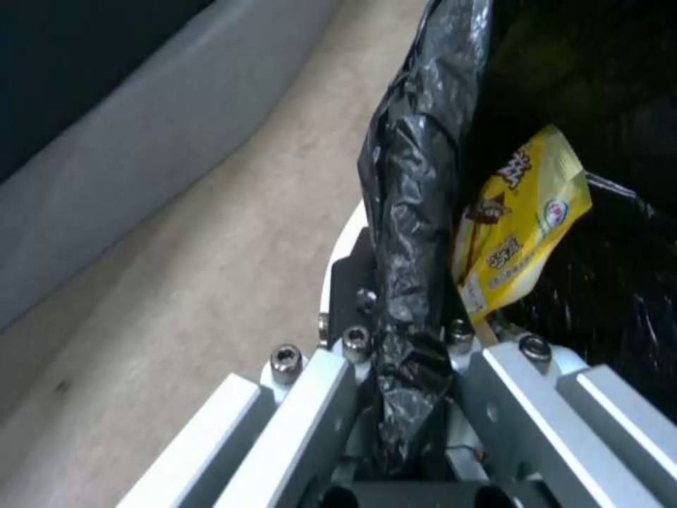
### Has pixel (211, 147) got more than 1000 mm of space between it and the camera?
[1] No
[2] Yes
[1]

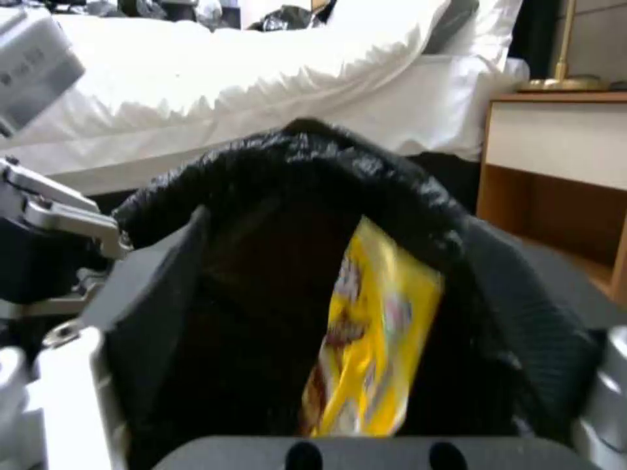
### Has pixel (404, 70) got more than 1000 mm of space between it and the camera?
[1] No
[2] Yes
[1]

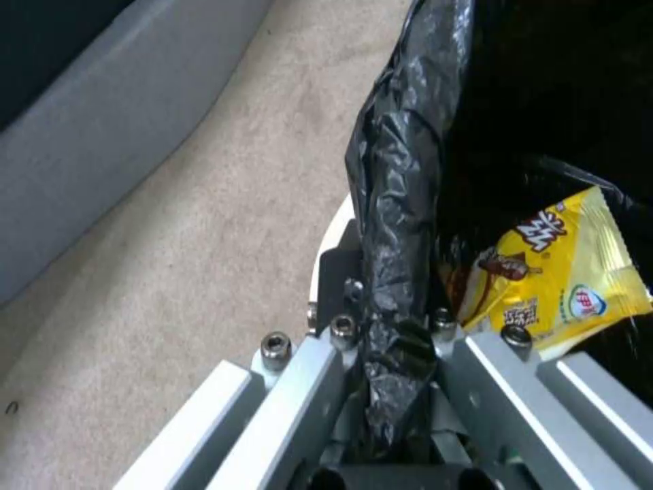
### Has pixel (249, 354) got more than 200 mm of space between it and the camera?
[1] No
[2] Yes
[2]

